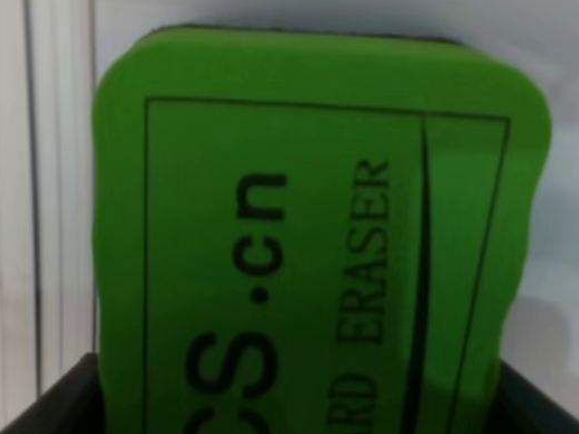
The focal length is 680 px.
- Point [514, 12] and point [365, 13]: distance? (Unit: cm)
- That's roughly 2.7 cm.
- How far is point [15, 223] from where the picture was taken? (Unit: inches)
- Somewhere near 5.8 in.
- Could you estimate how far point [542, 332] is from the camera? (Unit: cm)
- I'd say 15.4 cm.
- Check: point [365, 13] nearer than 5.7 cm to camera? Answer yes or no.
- no
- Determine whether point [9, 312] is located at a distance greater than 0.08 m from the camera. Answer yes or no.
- yes
